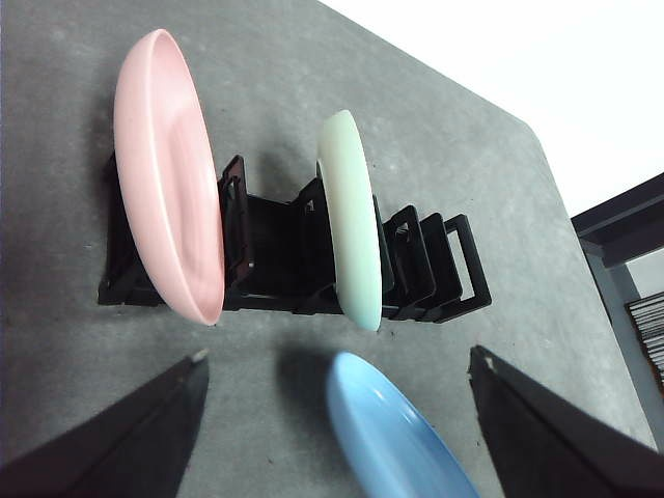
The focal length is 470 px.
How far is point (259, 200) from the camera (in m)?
0.47
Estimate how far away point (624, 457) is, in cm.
7.4
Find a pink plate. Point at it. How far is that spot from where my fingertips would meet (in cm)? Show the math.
Where the fingertips would meet: pixel (343, 362), depth ≈ 12.3 cm
Pink plate: pixel (162, 236), depth ≈ 24.8 cm
Ahead = object depth - fingertip depth = 24.8 - 12.3 = 12.5 cm
Right of the fingertips ≈ -9.4 cm
Down from the fingertips ≈ -3.7 cm
Distance = sqrt(ahead^2 + right^2 + down^2) = sqrt(12.5^2 + (-9.4)^2 + (-3.7)^2) = 16.1 cm
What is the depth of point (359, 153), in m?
0.36
